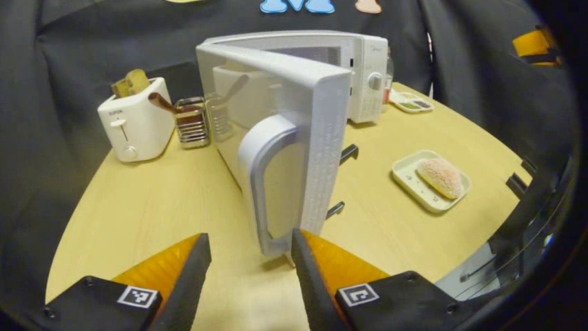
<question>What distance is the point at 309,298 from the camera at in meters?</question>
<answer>0.093</answer>
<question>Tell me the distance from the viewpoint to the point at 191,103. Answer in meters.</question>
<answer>0.494</answer>
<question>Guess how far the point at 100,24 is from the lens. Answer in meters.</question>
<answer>0.378</answer>
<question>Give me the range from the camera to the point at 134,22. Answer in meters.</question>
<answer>0.457</answer>
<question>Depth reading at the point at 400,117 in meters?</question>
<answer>0.647</answer>
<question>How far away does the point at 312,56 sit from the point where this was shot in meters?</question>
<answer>0.414</answer>
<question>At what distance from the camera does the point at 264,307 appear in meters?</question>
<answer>0.218</answer>
